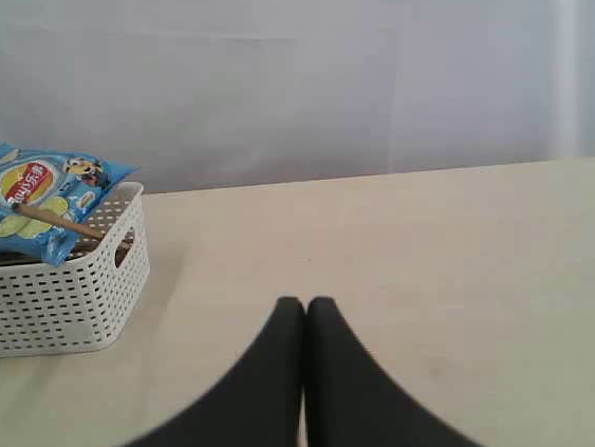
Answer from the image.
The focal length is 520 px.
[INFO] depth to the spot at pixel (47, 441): 0.357 m
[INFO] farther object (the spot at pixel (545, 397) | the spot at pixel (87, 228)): the spot at pixel (87, 228)
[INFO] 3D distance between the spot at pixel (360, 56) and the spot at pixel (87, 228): 0.480 m
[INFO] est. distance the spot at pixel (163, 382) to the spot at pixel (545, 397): 0.269 m
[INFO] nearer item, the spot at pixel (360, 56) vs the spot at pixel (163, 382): the spot at pixel (163, 382)
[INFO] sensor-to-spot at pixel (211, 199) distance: 0.686 m
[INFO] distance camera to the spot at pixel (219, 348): 0.425 m
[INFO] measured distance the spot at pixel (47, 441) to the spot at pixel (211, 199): 0.379 m
